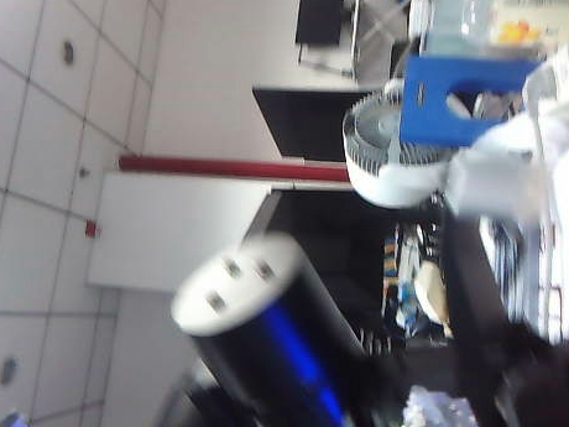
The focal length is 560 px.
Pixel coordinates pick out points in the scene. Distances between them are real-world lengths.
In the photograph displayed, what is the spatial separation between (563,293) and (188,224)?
297.3 cm

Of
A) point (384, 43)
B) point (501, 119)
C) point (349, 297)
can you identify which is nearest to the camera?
point (501, 119)

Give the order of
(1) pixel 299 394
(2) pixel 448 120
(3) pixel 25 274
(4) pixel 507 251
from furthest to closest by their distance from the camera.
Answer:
(3) pixel 25 274 → (2) pixel 448 120 → (4) pixel 507 251 → (1) pixel 299 394

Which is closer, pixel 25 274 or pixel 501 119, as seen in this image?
pixel 501 119

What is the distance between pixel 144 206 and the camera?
3.507 meters

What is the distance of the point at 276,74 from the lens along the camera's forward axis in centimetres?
389.6

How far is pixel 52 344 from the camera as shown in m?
3.124

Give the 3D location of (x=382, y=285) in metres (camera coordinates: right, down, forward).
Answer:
(0.221, 0.161, 1.278)

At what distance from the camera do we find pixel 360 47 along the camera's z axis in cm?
369.0

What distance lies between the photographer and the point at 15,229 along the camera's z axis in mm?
2756

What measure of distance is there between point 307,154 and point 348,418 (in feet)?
5.514

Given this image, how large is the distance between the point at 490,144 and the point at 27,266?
2.634 metres

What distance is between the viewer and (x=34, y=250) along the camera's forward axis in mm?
2915

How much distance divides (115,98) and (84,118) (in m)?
0.374

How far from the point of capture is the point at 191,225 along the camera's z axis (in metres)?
3.445

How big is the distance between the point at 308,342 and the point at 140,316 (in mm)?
3623

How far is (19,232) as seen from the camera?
277.9cm

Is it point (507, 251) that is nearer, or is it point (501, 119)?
point (507, 251)

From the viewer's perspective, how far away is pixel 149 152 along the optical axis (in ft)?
12.983

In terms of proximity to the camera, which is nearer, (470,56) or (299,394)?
(299,394)

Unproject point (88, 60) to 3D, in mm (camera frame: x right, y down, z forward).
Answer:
(-1153, -902, 3263)

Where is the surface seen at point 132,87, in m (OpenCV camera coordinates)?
(-1.036, -0.863, 3.801)

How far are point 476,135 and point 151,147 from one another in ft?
10.993
